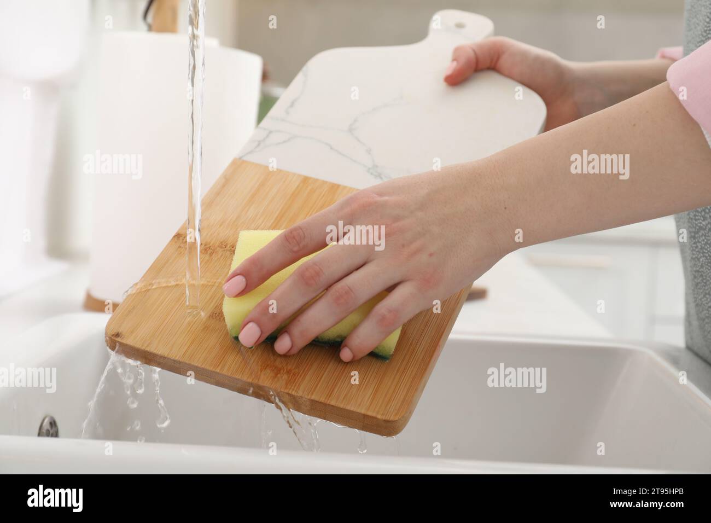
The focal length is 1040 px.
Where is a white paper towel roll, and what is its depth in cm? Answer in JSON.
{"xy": [157, 144], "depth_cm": 81.0}
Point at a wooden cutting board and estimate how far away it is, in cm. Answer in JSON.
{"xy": [260, 364], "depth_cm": 58.7}
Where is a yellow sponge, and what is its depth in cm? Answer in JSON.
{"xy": [274, 282], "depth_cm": 59.6}
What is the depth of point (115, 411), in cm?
68.3
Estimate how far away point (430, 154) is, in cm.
71.4
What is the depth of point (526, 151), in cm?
57.1
